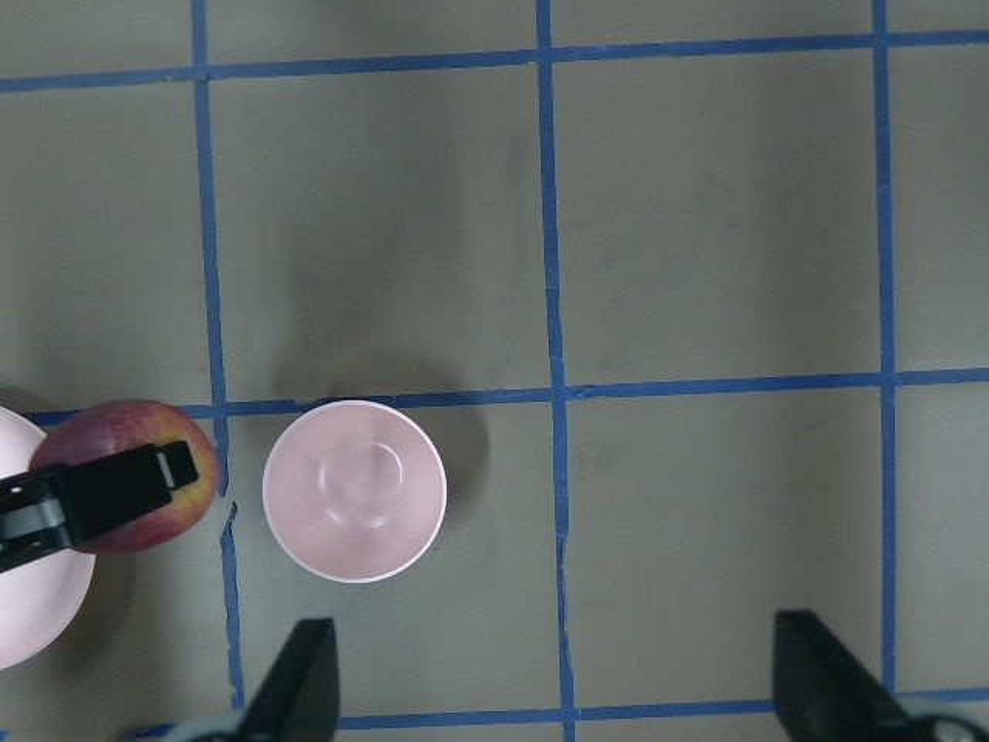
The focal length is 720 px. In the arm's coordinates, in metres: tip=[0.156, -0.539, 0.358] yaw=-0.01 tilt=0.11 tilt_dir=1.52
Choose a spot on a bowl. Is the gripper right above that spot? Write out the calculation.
Bowl: pixel (356, 478)
Where the gripper would land: (517, 457)
Offset right in the image ≈ -0.117 m
Offset up in the image ≈ -0.012 m
Image right, in the arm's axes = (cos(yaw), sin(yaw)) = (cos(-0.01), sin(-0.01)) = (1.000, -0.010)
Image up, in the arm's axes = (-sin(yaw), cos(yaw)) = (0.010, 1.000)
Move = offset right × image right + offset up × image up = -0.117 × (1.000, -0.010) + (-0.012) × (0.010, 1.000) = (-0.117, -0.011) m
Goal = tip + move = (0.156, -0.539) + (-0.117, -0.011) = (0.039, -0.550) m
Distance to move = √((-0.117)² + (-0.011)²) = 0.118 m
Lined up (within 0.02 m)? 0.118 ≥ 0.02, so no
